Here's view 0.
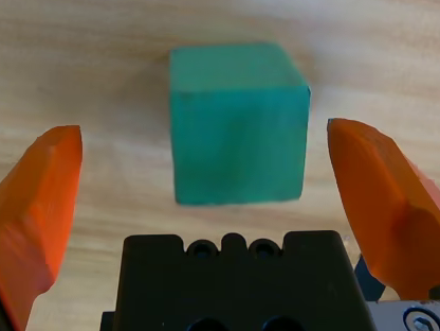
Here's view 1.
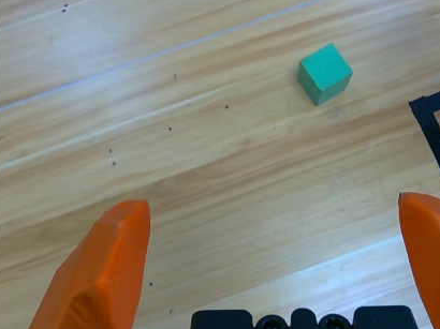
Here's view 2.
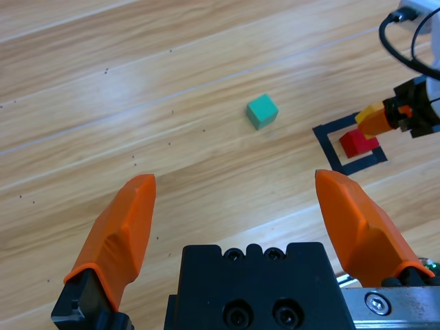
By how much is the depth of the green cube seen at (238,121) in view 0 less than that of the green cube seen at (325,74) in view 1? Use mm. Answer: 308 mm
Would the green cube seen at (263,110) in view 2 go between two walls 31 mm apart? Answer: No
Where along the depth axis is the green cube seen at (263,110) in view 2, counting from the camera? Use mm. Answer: Roughly 462 mm
